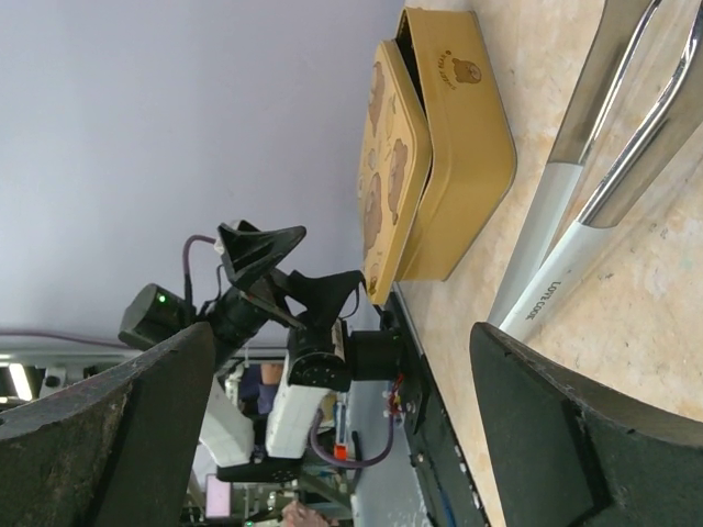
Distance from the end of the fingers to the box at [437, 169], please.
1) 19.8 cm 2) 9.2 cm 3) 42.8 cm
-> 1
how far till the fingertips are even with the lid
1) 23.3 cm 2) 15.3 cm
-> 1
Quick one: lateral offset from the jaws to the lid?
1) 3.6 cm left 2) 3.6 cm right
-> 2
